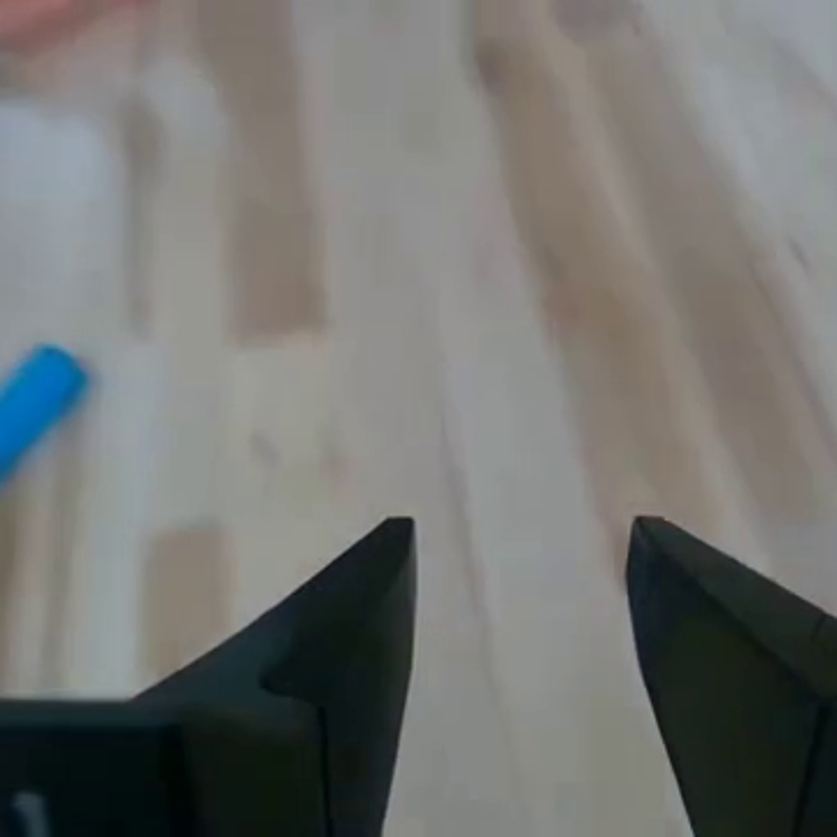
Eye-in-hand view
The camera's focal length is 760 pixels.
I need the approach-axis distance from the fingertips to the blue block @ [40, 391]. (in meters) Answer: 0.224m
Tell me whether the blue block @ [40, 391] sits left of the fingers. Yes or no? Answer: yes
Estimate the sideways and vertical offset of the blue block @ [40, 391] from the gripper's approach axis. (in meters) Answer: 0.193m left, 0.050m down
